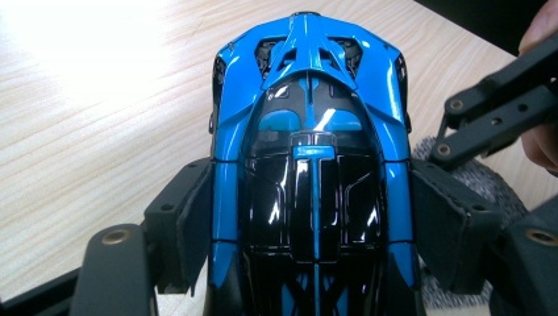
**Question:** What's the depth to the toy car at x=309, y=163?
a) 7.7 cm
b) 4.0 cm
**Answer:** a

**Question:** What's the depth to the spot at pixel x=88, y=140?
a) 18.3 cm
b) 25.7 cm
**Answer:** a

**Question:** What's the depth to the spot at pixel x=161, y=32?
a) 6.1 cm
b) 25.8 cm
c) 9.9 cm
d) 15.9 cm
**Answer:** b

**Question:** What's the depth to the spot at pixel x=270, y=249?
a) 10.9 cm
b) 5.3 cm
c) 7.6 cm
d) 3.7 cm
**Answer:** c

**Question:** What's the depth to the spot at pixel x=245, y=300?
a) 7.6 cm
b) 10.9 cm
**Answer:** a

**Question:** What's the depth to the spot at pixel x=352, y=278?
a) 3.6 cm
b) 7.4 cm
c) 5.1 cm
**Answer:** b

